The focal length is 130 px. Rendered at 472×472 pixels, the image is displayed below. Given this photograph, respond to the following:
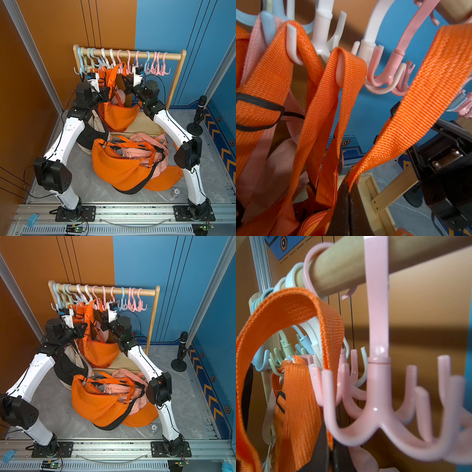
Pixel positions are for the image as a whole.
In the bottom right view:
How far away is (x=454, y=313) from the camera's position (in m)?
0.236

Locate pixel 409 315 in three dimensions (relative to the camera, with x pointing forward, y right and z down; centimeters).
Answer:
(26.9, 10.0, -6.8)

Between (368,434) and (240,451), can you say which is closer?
(368,434)

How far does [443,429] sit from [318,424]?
0.109 m

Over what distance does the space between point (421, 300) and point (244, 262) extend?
627mm

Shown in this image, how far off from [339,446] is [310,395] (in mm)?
85

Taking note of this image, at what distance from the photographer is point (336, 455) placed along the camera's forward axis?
6.3cm

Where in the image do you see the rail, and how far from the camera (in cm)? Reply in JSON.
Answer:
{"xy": [350, 262], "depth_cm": 7.5}

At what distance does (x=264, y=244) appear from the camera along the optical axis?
0.470 meters

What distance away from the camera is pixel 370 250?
6.5 cm

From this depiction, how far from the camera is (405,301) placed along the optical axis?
26.6 cm

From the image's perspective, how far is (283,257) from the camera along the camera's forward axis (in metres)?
0.424

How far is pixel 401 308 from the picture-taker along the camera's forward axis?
0.894 ft

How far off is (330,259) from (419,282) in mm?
218

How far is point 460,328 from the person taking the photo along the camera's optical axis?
0.775 feet

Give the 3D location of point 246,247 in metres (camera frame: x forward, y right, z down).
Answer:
(0.447, -0.420, -0.393)

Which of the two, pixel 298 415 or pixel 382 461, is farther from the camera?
pixel 382 461

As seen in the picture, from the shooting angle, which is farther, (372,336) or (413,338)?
(413,338)
